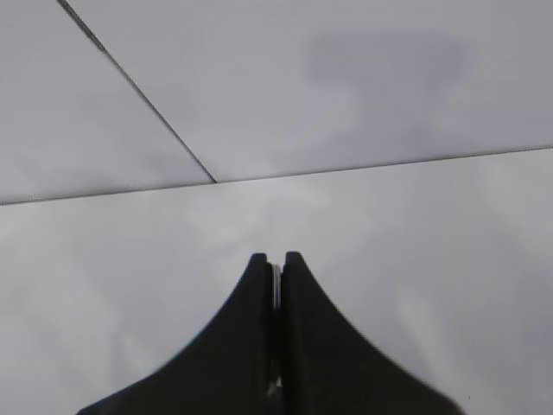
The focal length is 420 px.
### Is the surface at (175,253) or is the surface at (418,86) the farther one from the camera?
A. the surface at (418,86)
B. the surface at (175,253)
B. the surface at (175,253)

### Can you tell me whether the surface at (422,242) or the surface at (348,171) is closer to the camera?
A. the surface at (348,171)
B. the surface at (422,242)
B. the surface at (422,242)

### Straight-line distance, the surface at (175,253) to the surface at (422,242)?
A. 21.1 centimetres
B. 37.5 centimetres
A. 21.1 centimetres

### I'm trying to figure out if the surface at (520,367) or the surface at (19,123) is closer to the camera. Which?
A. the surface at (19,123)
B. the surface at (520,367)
B. the surface at (520,367)

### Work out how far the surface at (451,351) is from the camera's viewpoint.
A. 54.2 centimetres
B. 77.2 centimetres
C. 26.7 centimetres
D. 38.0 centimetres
C. 26.7 centimetres

